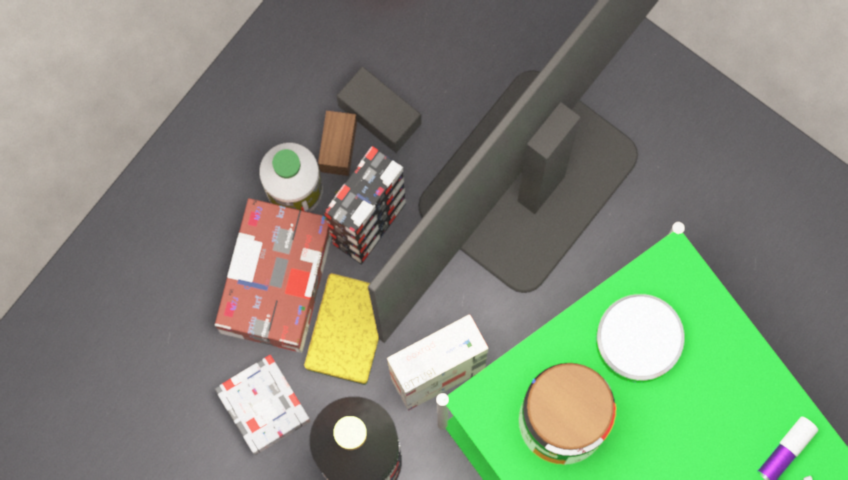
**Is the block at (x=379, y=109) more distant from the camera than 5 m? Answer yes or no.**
No

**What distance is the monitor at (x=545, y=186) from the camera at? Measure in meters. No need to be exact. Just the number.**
2.2

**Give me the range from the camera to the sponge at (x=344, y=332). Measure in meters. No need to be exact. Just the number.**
2.3

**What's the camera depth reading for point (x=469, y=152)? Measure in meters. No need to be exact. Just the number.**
2.3

